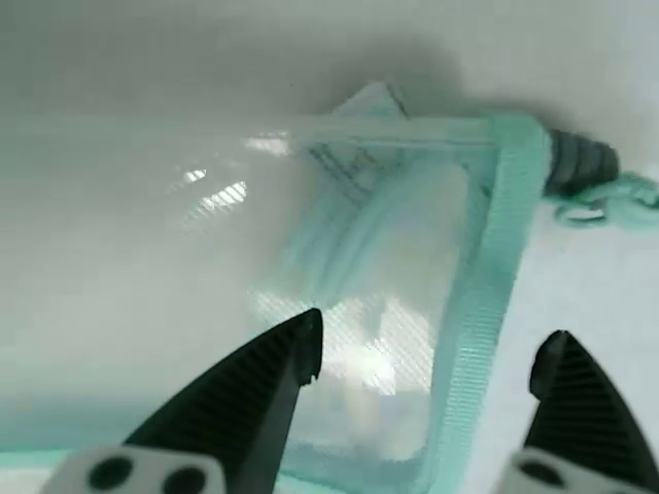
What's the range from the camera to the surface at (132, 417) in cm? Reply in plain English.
The distance from the camera to the surface at (132, 417) comes out to 18.6 centimeters.
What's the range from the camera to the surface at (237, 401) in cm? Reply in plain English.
The distance from the camera to the surface at (237, 401) comes out to 9.2 centimeters.
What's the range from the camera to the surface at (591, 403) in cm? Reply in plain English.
The distance from the camera to the surface at (591, 403) comes out to 9.3 centimeters.
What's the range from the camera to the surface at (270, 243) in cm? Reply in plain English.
The distance from the camera to the surface at (270, 243) comes out to 15.3 centimeters.
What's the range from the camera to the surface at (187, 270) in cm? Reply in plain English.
The distance from the camera to the surface at (187, 270) comes out to 15.7 centimeters.
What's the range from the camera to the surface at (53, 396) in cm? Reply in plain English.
The distance from the camera to the surface at (53, 396) comes out to 18.1 centimeters.
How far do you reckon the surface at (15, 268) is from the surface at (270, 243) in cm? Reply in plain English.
Between the surface at (15, 268) and the surface at (270, 243), the distance is 8.6 centimeters.
